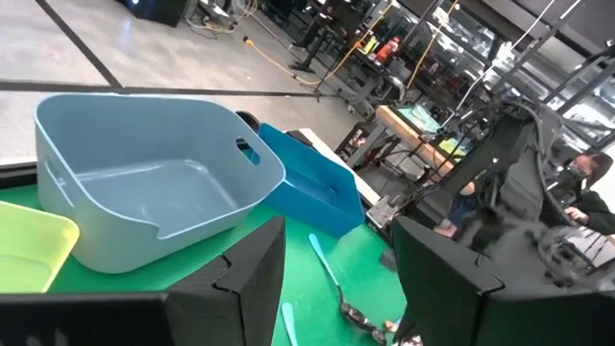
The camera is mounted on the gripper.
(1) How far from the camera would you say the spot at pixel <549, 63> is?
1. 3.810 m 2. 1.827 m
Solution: 1. 3.810 m
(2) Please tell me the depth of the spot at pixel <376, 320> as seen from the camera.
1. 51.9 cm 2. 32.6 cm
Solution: 1. 51.9 cm
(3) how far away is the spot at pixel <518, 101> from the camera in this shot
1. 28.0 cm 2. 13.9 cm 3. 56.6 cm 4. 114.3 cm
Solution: 3. 56.6 cm
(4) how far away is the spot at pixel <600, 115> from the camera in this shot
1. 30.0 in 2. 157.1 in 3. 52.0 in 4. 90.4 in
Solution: 2. 157.1 in
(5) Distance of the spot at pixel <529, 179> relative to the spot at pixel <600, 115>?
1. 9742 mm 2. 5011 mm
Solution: 2. 5011 mm
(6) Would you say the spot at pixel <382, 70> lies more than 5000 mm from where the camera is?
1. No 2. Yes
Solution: 1. No
